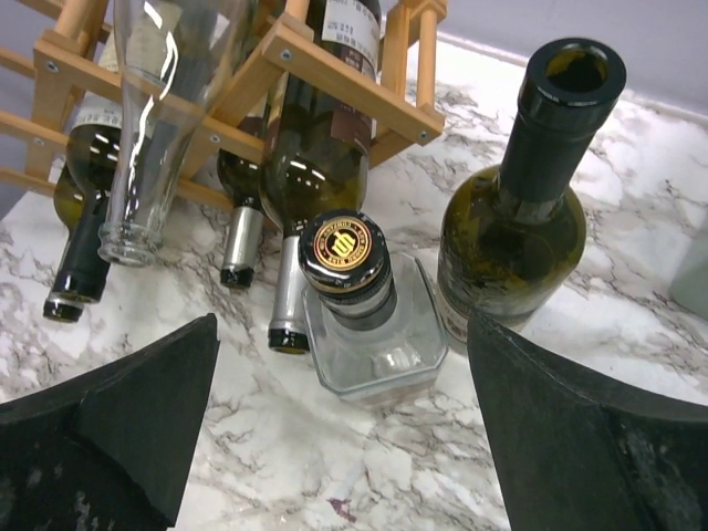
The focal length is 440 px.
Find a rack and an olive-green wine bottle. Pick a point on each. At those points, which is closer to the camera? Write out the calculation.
Rack: pixel (62, 69), depth ≈ 26.6 cm
Olive-green wine bottle: pixel (512, 240), depth ≈ 20.3 cm
Comparison: 20.3 < 26.6
Answer: olive-green wine bottle
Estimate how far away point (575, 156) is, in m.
0.155
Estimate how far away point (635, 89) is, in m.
0.468
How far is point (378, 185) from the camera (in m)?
0.468
